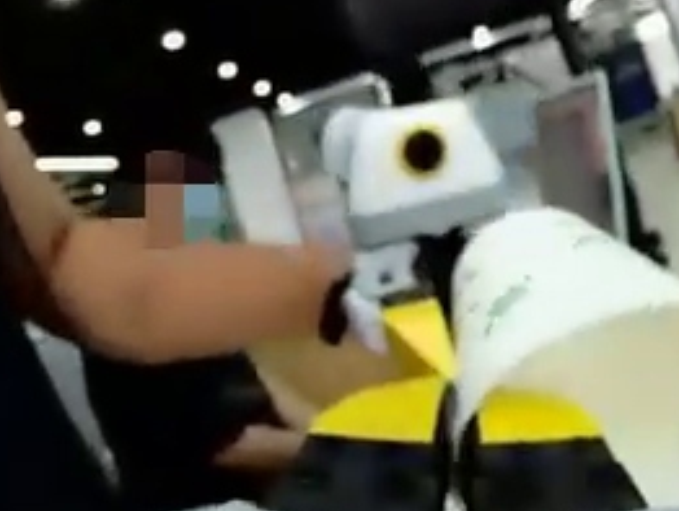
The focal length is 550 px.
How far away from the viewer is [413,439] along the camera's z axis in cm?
8.8

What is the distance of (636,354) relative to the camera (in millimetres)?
90

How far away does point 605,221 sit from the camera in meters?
0.58

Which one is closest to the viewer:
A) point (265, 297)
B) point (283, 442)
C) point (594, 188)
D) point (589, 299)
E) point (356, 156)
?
point (589, 299)

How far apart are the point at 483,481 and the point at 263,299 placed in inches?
11.97

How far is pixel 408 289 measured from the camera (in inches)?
8.41

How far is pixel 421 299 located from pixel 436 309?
0.01 metres

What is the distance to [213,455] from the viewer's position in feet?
3.27

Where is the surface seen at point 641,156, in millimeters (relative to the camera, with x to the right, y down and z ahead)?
(3082, -932, 4975)

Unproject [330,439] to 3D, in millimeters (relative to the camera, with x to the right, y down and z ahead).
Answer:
(-3, 31, 90)

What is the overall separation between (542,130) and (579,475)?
0.82m

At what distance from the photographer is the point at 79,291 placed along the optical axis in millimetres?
382

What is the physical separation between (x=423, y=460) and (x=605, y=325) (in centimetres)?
3.9

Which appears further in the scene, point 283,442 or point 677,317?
point 283,442

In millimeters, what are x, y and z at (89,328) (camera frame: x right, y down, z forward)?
(-190, 62, 387)

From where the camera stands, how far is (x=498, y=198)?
0.26 m

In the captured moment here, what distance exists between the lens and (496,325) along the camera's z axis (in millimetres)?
112

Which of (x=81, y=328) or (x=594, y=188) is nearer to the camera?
(x=81, y=328)

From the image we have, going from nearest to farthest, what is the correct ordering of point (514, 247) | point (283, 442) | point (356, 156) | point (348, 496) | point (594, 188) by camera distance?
point (348, 496) < point (514, 247) < point (356, 156) < point (594, 188) < point (283, 442)

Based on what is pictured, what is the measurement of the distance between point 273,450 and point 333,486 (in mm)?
999

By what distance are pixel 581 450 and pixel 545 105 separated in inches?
30.81

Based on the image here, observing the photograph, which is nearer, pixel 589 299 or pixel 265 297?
pixel 589 299

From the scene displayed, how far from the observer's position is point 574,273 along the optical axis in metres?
0.11
